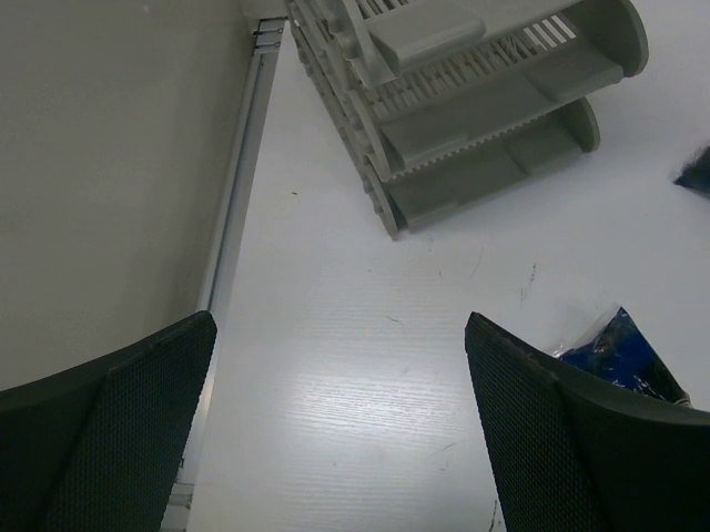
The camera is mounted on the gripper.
(1) Would you say the spot at pixel x=550, y=374 or the spot at pixel x=395, y=244 is farther from the camera? Reply in plain English.
Solution: The spot at pixel x=395, y=244 is more distant.
(2) Would you say the spot at pixel x=135, y=192 or the spot at pixel x=357, y=63 is farther from the camera? Reply in plain English.
Solution: The spot at pixel x=135, y=192 is more distant.
(3) Would you say the spot at pixel x=596, y=484 or the spot at pixel x=373, y=205 is farther from the camera? Reply in plain English.
Solution: The spot at pixel x=373, y=205 is more distant.
(4) Tell me how far into the scene the spot at pixel x=409, y=195 sits, measured from the camera. Measure in inches. Reply in plain English.
Solution: Close to 18.6 inches.
